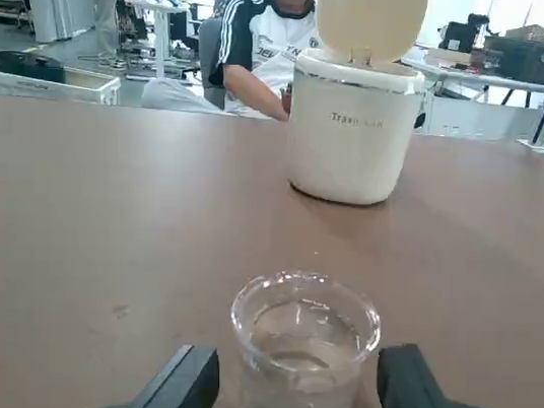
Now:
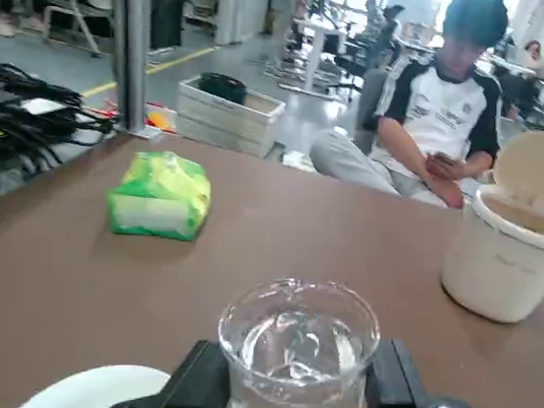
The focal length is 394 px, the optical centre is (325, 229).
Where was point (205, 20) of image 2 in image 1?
[17, 17]
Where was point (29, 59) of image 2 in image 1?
out of view
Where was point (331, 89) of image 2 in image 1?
[188, 74]
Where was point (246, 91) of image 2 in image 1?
[64, 69]
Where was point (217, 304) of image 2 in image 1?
out of view
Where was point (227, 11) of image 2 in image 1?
[42, 1]
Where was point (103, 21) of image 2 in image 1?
out of view
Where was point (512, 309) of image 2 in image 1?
[369, 182]
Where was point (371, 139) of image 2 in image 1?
[224, 95]
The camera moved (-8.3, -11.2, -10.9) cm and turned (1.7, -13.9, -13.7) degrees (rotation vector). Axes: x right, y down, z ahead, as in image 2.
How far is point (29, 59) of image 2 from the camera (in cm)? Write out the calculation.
In image 1: out of view, so can't triangulate
Depth ≈ 341.4 cm
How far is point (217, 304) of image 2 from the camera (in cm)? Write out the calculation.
In image 1: out of view, so can't triangulate
Depth ≈ 41.5 cm
